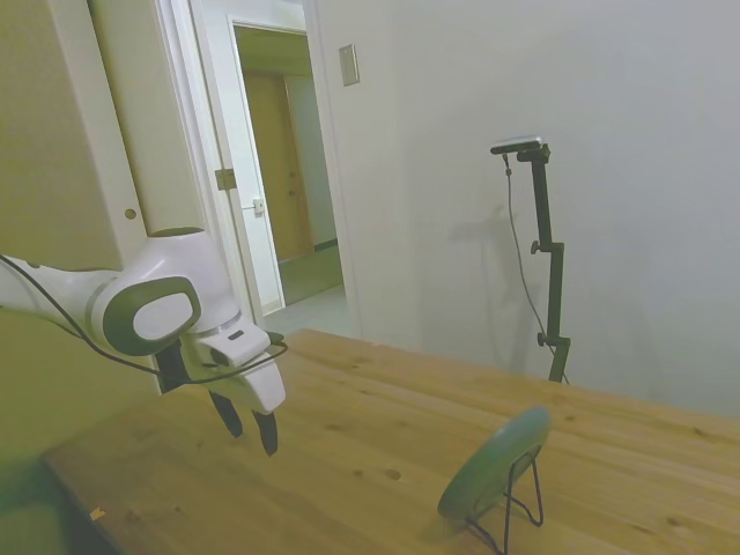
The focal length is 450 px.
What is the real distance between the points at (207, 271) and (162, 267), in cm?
5.5
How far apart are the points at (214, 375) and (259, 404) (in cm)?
10.1
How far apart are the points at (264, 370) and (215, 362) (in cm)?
6.5
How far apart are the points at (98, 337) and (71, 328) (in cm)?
7.3
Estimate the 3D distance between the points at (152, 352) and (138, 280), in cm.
8.5
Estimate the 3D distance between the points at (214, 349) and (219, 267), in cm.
10.6
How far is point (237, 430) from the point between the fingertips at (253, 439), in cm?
4.0
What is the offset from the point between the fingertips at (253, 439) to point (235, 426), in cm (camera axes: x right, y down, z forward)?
-3.5, -1.5, 1.9
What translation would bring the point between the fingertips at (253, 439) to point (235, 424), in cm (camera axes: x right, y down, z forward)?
-3.4, -1.7, 1.9
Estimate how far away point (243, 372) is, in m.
0.582
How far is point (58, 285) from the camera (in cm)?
55.0
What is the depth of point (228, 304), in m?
0.611
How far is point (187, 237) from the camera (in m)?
0.563
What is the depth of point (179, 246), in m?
0.555
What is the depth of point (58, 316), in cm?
55.5
